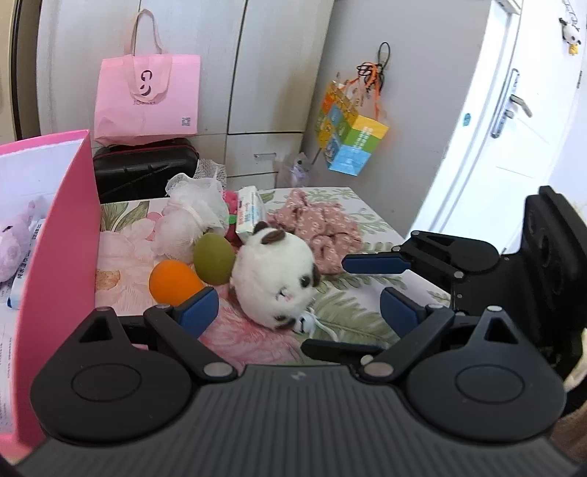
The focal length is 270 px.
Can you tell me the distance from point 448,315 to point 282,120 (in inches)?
42.61

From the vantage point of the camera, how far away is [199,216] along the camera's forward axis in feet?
0.78

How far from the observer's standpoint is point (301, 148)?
3.961ft

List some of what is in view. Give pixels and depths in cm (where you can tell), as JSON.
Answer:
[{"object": "green ball", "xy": [213, 262], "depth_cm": 23.1}, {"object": "tissue pack", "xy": [250, 215], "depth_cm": 27.3}, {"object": "white door", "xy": [506, 110], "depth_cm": 54.0}, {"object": "black case", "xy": [147, 169], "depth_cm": 67.1}, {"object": "purple plush", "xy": [15, 239]}, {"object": "pink box", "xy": [59, 235]}]

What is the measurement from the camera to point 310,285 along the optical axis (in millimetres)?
201

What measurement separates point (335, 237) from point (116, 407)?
0.877ft

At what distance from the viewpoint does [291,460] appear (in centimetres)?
3.4

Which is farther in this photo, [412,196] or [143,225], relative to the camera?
[412,196]

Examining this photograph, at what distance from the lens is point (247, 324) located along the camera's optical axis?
219 millimetres

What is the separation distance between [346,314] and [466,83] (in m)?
0.60

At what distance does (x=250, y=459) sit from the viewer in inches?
1.33

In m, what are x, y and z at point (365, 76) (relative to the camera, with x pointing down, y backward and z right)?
(-0.454, -0.721, 0.210)

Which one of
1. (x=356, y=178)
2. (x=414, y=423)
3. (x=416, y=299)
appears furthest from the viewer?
(x=356, y=178)

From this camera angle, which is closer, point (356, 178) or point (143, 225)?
point (143, 225)

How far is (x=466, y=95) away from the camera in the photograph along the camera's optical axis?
0.50 meters

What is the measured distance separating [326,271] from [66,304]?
0.763 ft

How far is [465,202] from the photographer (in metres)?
0.74

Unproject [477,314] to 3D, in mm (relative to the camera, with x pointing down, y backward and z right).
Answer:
(55, -138, 114)
